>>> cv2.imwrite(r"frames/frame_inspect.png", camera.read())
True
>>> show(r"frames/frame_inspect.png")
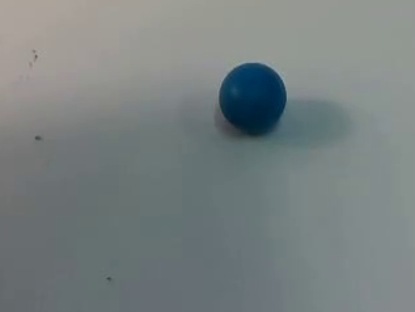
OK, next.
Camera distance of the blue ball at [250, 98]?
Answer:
46.6 centimetres
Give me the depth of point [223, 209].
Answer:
46.0 centimetres
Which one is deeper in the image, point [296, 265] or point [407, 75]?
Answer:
Point [407, 75]
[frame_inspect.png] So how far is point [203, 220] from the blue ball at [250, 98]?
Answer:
7.6 centimetres
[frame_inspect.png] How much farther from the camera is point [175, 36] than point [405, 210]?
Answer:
10.5 centimetres
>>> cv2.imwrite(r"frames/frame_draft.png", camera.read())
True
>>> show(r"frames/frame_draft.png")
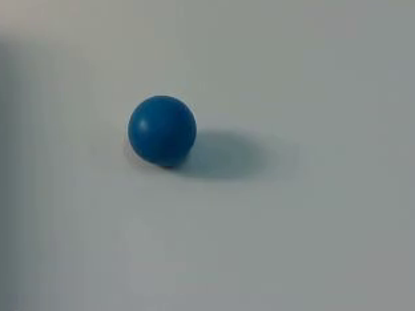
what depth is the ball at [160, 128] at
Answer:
46.9 centimetres
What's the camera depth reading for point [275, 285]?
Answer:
43.9 centimetres
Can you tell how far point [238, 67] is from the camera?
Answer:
56.0 centimetres
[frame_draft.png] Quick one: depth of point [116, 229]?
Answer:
46.0 centimetres
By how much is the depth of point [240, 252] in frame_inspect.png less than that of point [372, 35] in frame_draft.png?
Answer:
14.8 centimetres
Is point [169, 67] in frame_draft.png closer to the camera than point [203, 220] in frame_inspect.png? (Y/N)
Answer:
N
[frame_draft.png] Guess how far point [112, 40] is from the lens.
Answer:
57.3 centimetres
